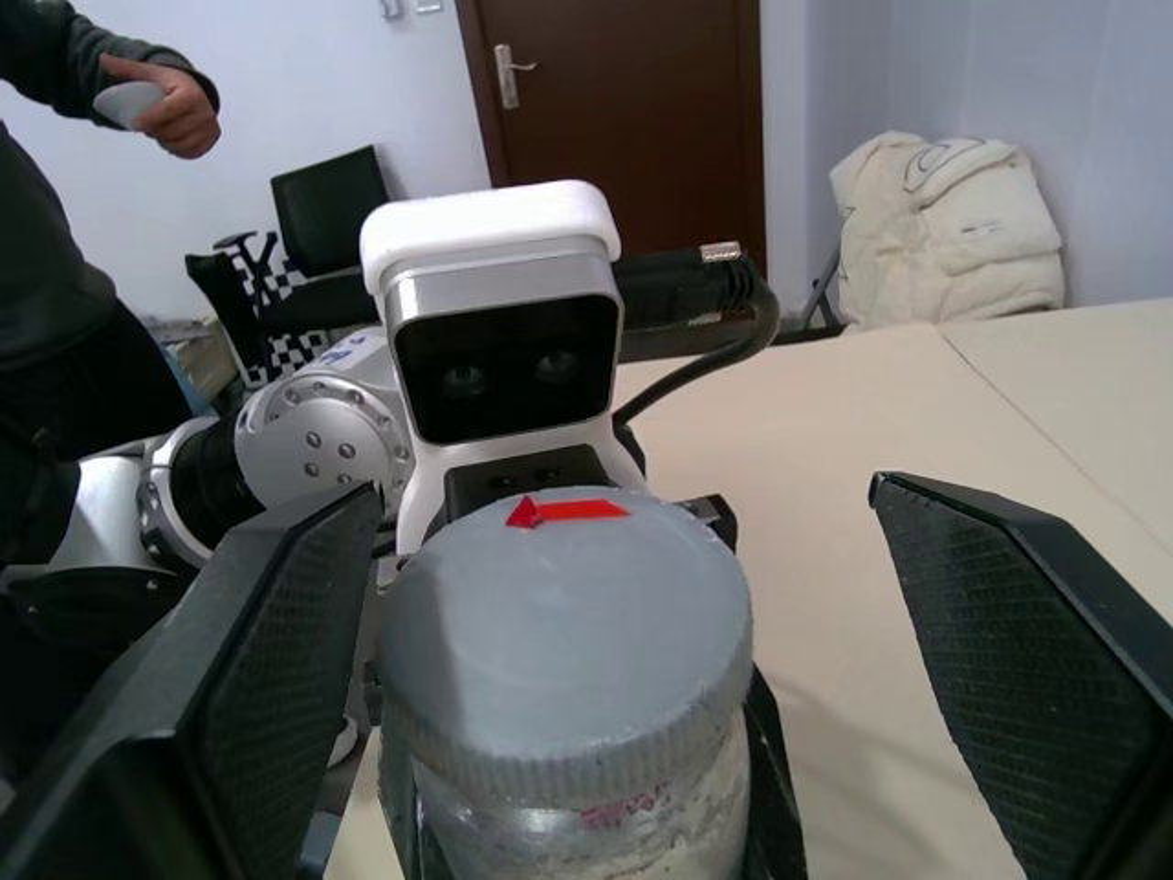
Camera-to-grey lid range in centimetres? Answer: 7.6 centimetres
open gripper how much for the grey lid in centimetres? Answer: 4.2 centimetres
